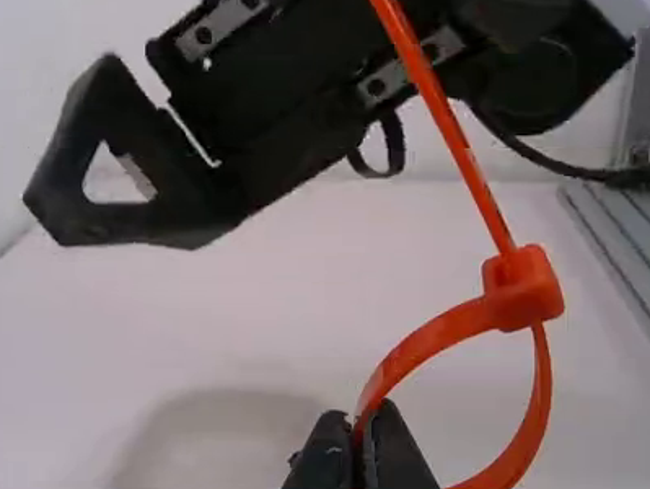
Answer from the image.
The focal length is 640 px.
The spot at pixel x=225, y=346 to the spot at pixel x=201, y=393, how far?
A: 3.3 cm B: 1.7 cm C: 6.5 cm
C: 6.5 cm
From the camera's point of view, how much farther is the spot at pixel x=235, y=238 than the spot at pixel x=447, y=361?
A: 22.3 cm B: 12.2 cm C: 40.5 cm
A: 22.3 cm
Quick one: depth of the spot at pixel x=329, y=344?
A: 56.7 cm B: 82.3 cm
A: 56.7 cm
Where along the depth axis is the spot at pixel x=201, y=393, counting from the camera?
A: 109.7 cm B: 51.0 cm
B: 51.0 cm
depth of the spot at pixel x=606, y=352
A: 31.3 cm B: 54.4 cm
B: 54.4 cm
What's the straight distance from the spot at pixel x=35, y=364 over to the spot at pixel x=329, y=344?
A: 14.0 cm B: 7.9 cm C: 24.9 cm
C: 24.9 cm
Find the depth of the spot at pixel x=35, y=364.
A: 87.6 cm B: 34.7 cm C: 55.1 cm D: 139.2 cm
C: 55.1 cm
